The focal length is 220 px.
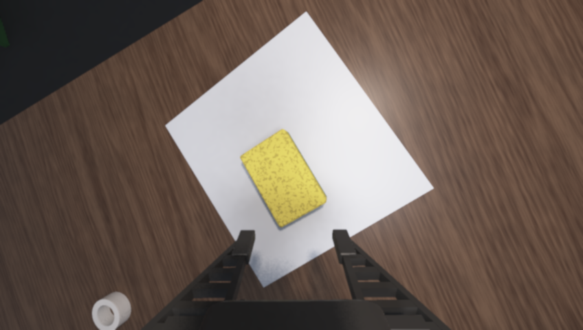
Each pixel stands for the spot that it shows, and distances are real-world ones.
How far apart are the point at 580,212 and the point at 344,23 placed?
338mm

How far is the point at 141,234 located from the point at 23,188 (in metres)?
0.250

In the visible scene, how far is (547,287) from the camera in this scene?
0.240 m

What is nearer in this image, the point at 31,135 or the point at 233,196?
the point at 233,196

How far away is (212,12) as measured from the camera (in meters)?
0.308

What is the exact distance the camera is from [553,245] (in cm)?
23.8

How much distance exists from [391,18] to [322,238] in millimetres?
288

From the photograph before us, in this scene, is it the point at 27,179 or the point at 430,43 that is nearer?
the point at 430,43

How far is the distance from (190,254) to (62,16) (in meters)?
1.724

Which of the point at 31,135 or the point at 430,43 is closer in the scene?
the point at 430,43

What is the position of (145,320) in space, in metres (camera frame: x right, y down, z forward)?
(-0.226, 0.240, 0.337)

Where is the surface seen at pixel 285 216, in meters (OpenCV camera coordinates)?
(-0.007, 0.062, 0.264)

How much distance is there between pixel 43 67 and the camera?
1.240 meters

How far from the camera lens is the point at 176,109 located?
321mm

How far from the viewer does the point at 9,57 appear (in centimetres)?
128.7

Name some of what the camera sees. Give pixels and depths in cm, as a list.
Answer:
- sponge [283,178]: 26.3 cm

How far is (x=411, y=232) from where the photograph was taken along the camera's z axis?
264 millimetres

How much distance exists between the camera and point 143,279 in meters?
0.336
